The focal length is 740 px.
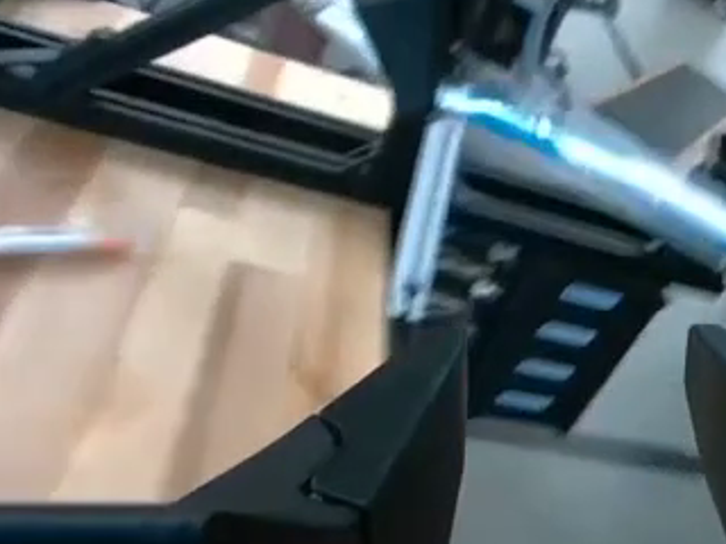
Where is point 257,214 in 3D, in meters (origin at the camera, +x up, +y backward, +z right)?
(0.037, -0.488, -0.064)

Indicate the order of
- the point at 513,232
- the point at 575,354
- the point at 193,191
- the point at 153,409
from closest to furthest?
the point at 153,409, the point at 193,191, the point at 513,232, the point at 575,354

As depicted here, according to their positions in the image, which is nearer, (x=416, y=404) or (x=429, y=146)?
(x=416, y=404)

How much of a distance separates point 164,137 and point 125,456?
23.3 centimetres

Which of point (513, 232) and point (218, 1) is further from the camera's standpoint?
point (513, 232)

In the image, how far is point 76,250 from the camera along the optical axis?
16.70 inches

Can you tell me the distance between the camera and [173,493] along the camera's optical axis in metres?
0.34

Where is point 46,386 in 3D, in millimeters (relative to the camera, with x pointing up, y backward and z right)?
(-50, -360, -136)

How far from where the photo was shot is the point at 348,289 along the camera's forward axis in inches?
18.14

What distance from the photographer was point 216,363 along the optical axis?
39.3 cm

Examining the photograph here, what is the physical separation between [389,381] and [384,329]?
1.179ft

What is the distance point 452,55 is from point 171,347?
223 millimetres

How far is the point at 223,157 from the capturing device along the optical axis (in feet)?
1.68

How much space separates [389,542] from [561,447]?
1.65 m

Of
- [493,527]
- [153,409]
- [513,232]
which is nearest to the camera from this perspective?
[153,409]

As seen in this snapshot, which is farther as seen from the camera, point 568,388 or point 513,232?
point 568,388

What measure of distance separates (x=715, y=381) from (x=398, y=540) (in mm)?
44

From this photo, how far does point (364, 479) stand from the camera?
64 millimetres

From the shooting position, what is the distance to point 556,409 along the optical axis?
64.7 centimetres

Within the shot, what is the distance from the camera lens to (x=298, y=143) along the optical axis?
538mm

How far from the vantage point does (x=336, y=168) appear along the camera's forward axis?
0.52 meters

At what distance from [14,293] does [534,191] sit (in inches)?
14.29

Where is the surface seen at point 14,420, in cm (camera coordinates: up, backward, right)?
(-6.1, -34.4, -14.2)
